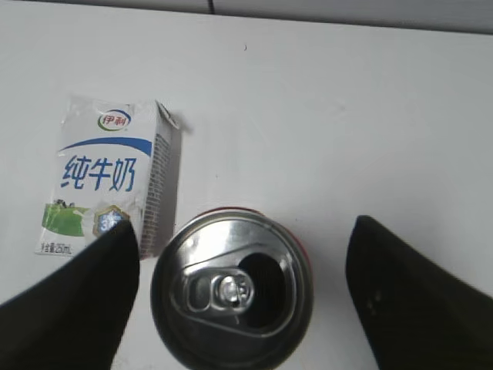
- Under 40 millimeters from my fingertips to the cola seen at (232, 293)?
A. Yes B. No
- A
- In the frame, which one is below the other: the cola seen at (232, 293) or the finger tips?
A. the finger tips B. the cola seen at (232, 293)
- B
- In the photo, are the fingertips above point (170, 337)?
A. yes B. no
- A
